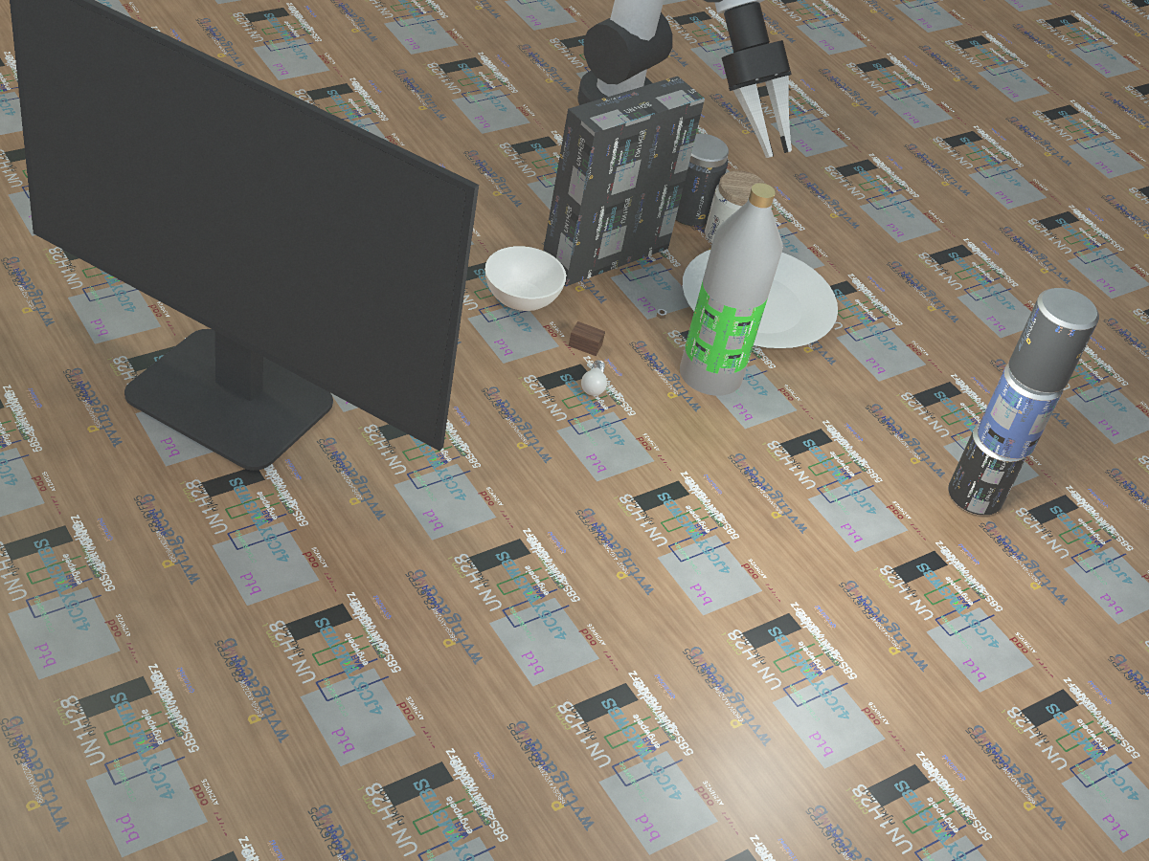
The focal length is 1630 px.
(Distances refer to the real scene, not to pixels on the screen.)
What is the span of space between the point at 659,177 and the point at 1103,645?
0.864 m

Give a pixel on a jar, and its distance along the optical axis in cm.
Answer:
(702, 179), 240.2 cm

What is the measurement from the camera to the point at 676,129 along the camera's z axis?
2242 millimetres

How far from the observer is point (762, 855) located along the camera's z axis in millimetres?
1709

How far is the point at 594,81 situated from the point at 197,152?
97.6cm

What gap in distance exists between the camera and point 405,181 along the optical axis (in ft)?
5.520

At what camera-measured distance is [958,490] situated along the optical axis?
2.109 metres

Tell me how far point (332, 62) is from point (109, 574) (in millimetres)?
1105

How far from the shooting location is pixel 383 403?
6.251 ft

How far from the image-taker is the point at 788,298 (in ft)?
7.789

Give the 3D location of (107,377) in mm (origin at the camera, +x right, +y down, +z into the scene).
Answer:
(-588, -67, 2059)

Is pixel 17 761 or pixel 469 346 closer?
pixel 17 761

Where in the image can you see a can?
(982,478)

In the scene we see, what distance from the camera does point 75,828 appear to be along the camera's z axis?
63.49 inches

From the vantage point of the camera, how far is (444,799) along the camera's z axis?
1700 mm

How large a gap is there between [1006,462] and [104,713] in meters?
1.115

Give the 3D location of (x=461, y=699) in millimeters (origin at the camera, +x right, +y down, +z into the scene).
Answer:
(-123, 295, 1792)

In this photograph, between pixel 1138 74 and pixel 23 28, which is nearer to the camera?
pixel 23 28

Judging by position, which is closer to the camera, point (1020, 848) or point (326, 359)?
point (1020, 848)
